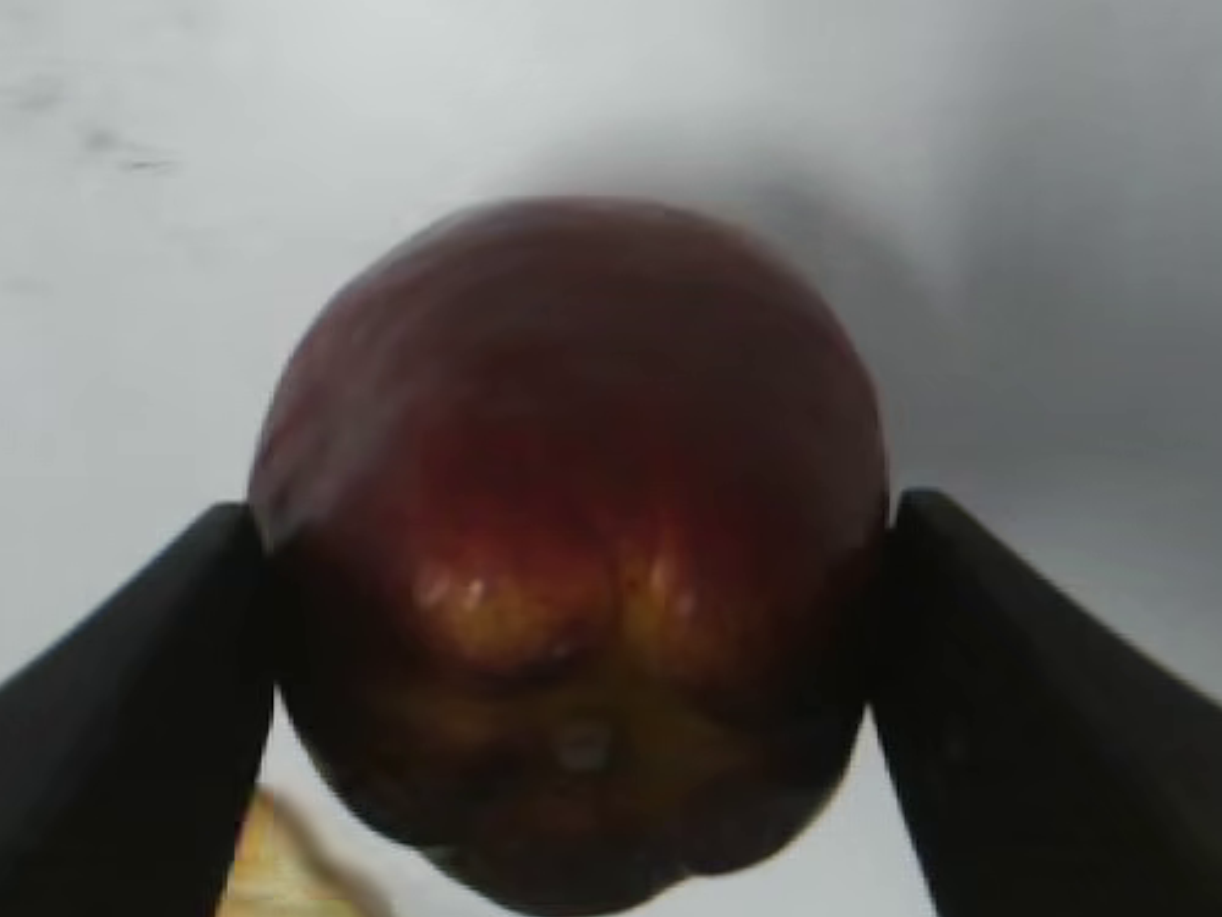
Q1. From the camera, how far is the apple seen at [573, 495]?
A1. Around 98 millimetres

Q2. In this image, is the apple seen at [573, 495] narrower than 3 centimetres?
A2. No

